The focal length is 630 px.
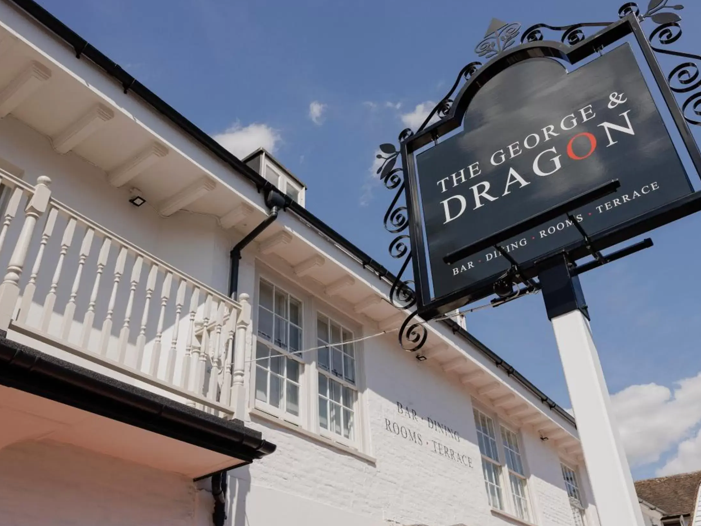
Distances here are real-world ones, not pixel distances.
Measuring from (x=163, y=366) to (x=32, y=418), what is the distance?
6.43 feet

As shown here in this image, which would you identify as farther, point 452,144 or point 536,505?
point 536,505

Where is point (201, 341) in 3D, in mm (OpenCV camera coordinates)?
(-1448, 767, 6240)

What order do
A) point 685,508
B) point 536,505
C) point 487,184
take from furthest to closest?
1. point 685,508
2. point 536,505
3. point 487,184

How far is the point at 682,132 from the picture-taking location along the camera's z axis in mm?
4105

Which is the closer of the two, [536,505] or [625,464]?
[625,464]

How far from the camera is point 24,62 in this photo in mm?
5853

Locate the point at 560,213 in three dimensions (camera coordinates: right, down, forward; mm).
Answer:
(1435, -336, 4234)

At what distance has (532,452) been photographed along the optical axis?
12682mm

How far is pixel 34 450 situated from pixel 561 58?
16.8ft

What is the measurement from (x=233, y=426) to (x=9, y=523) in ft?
5.49

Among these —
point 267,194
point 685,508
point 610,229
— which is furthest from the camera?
point 685,508

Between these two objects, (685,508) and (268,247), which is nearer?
(268,247)

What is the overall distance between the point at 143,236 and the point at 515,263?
4571mm

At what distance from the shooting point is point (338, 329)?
8.82 metres

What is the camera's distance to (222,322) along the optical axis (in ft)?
19.5

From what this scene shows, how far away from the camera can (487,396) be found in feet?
38.7

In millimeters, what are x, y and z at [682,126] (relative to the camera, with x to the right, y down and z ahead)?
(2230, -913, 4129)

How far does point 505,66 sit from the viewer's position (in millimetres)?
5252

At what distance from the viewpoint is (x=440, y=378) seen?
10.7 meters

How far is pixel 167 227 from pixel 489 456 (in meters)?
7.00

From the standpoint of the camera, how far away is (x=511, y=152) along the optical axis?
4752 mm

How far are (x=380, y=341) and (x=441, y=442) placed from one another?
72.8 inches
